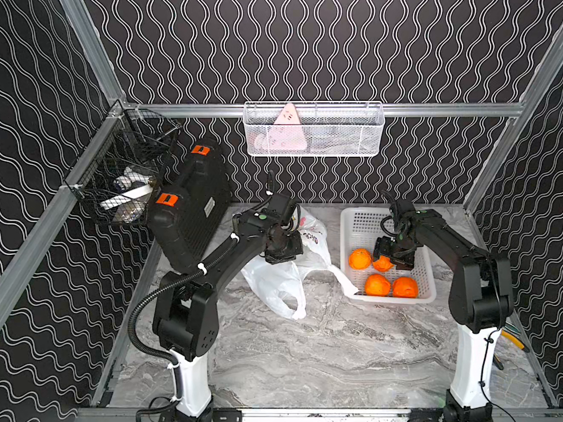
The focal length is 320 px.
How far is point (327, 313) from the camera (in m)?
0.951
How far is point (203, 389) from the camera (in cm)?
63.8
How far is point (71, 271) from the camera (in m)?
0.751
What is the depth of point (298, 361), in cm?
86.6
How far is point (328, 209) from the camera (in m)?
1.219
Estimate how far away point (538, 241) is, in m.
0.895
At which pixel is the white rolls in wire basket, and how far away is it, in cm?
(133, 188), 76.4 cm
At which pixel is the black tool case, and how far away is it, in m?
(185, 218), 0.898 m
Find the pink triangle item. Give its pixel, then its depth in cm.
(287, 133), 88.0 cm
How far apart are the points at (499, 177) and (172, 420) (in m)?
1.213
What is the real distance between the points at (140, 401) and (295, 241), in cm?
56.3
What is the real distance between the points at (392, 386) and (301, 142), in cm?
70.5
